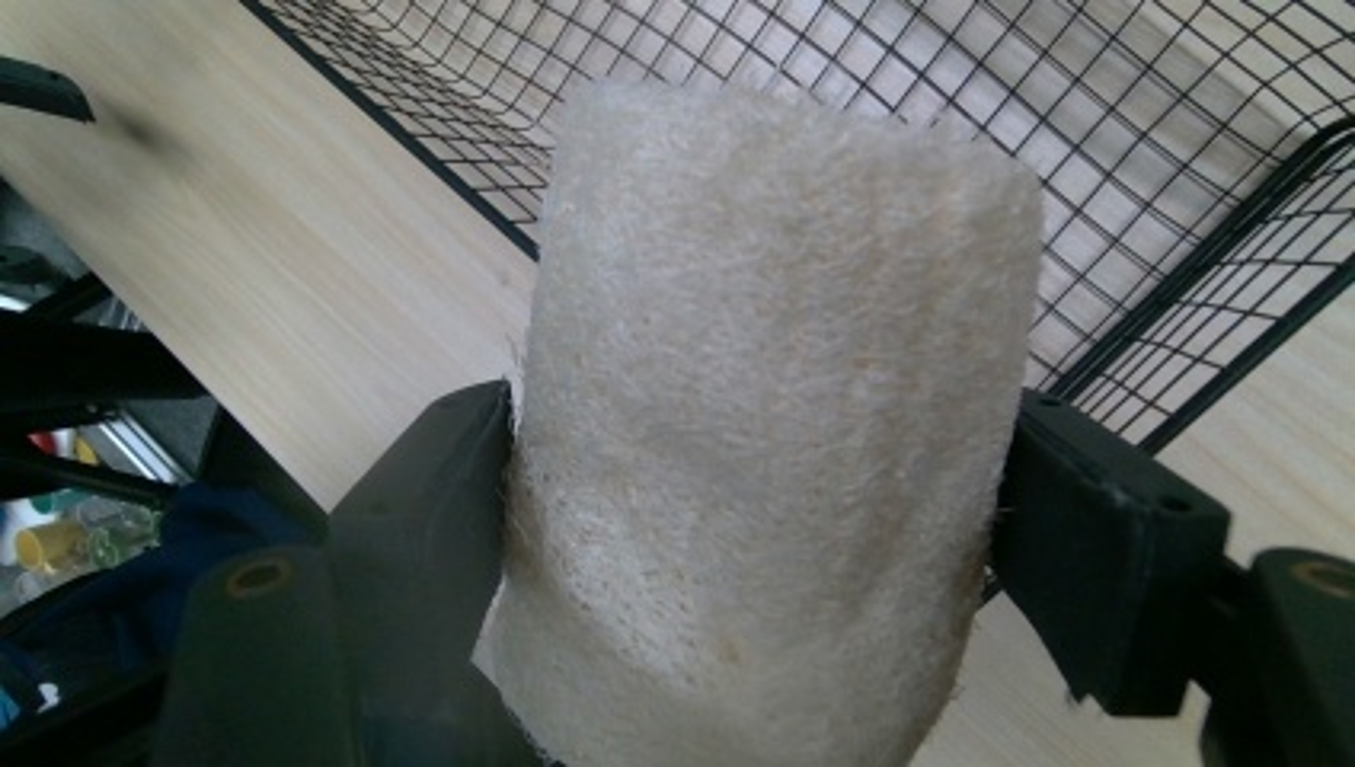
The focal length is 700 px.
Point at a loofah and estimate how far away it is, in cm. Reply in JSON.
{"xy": [752, 417], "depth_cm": 6.7}
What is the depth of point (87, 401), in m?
0.49
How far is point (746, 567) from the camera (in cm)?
7.0
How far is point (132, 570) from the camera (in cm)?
44.0
